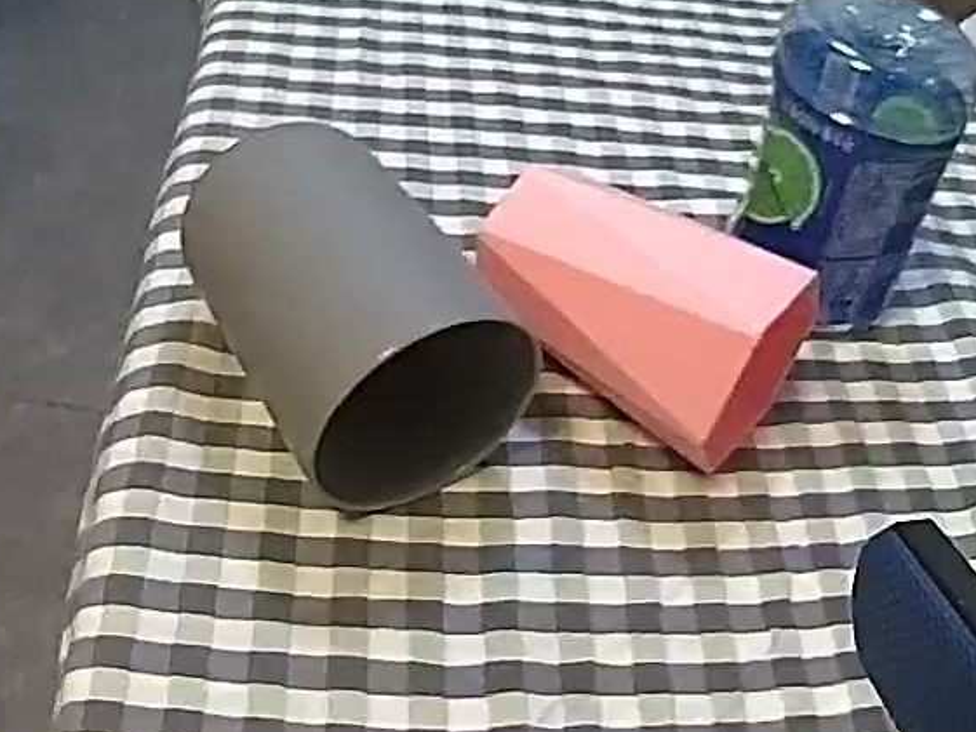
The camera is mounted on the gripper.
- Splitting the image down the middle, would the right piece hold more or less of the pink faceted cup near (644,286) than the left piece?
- more
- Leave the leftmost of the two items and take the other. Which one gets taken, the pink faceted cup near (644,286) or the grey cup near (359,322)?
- the pink faceted cup
